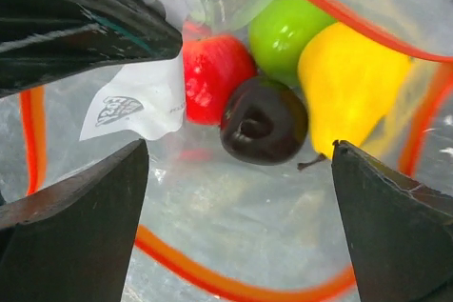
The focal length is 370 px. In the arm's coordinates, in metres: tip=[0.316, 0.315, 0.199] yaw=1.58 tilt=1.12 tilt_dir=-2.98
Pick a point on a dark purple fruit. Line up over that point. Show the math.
Dark purple fruit: at (265, 121)
Going straight down, the gripper lands at: (291, 160)
Offset right in the picture ≈ -0.012 m
Offset up in the picture ≈ 0.024 m
Picture right, in the arm's axes = (cos(yaw), sin(yaw)) = (cos(1.58), sin(1.58)) = (-0.009, 1.000)
Picture up, in the arm's axes = (-sin(yaw), cos(yaw)) = (-1.000, -0.009)
Move = offset right × picture right + offset up × picture up = -0.012 × (-0.009, 1.000) + 0.024 × (-1.000, -0.009) = (-0.024, -0.012) m
New position = tip + move = (0.316, 0.315) + (-0.024, -0.012) = (0.292, 0.303) m
Distance to move = √((-0.024)² + (-0.012)²) = 0.027 m
Lined up already (within 0.02 m)? 0.027 ≥ 0.02, so no
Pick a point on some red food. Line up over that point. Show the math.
Red food: at (219, 63)
Going straight down, the gripper lands at: (291, 160)
Offset right in the picture ≈ -0.050 m
Offset up in the picture ≈ 0.072 m
Picture right, in the arm's axes = (cos(yaw), sin(yaw)) = (cos(1.58), sin(1.58)) = (-0.009, 1.000)
Picture up, in the arm's axes = (-sin(yaw), cos(yaw)) = (-1.000, -0.009)
Move = offset right × picture right + offset up × picture up = -0.050 × (-0.009, 1.000) + 0.072 × (-1.000, -0.009) = (-0.072, -0.051) m
New position = tip + move = (0.316, 0.315) + (-0.072, -0.051) = (0.244, 0.264) m
Distance to move = √((-0.072)² + (-0.051)²) = 0.088 m
Lined up already (within 0.02 m)? 0.088 ≥ 0.02, so no
